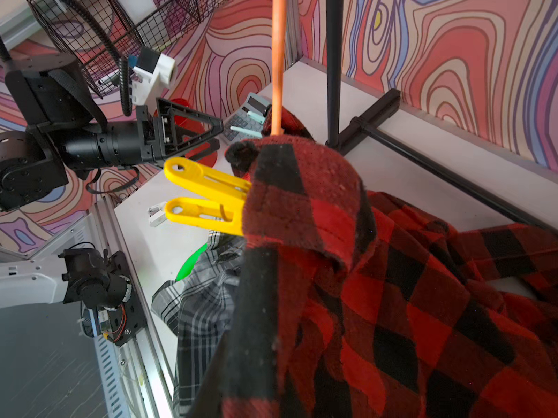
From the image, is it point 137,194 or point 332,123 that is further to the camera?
point 137,194

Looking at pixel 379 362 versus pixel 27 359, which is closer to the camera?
pixel 379 362

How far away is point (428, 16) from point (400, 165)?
0.858ft

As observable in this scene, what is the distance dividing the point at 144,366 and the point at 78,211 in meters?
0.474

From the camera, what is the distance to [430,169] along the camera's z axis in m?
0.480

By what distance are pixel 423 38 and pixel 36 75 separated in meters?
0.642

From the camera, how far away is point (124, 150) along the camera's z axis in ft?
0.932

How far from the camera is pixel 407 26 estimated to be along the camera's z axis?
519mm

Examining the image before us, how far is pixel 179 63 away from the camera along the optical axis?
0.582 metres

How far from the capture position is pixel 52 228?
59.3cm

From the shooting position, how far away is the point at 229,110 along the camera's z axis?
30.09 inches

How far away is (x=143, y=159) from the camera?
0.275m

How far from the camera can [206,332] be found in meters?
0.260

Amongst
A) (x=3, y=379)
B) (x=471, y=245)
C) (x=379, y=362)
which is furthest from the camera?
(x=3, y=379)

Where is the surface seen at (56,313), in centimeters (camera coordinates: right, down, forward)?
(-52.5, 23.1, 48.9)

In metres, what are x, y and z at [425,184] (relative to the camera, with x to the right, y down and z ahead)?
(0.277, -0.044, 0.492)

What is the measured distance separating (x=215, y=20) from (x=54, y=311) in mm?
777
